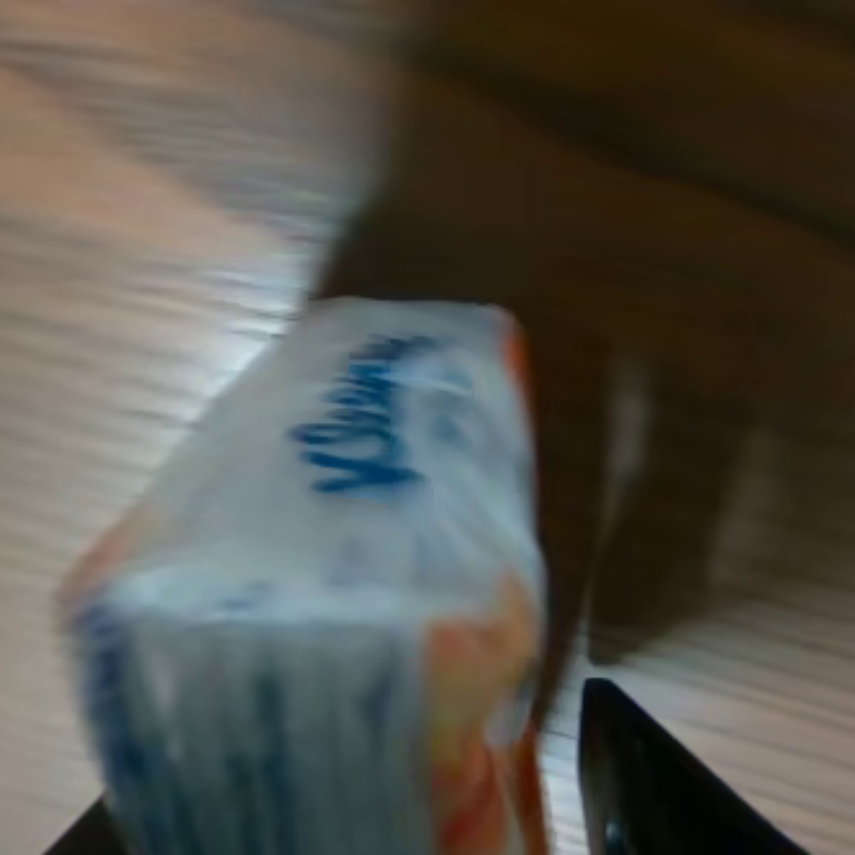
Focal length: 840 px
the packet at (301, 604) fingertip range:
37 mm.
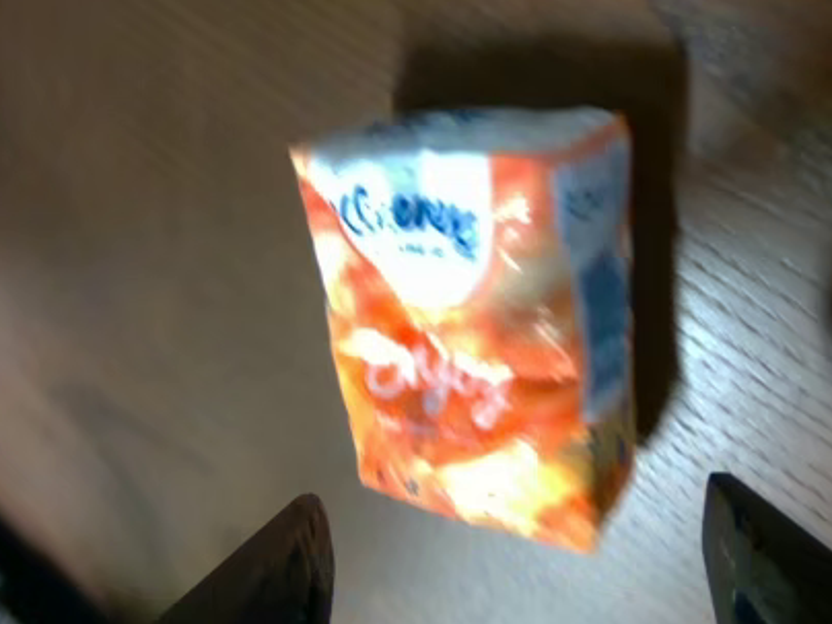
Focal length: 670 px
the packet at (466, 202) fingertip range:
48 mm.
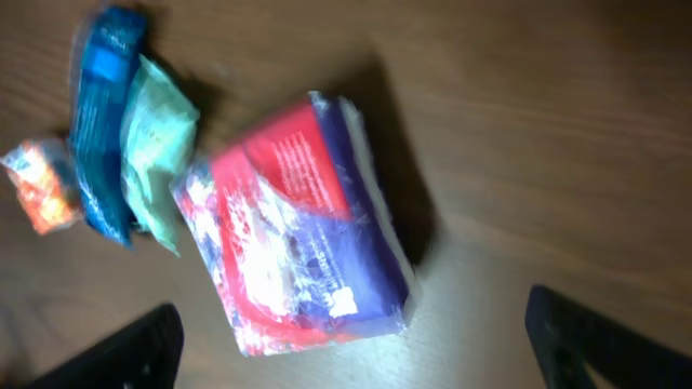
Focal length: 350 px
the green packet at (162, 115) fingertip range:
205 mm.
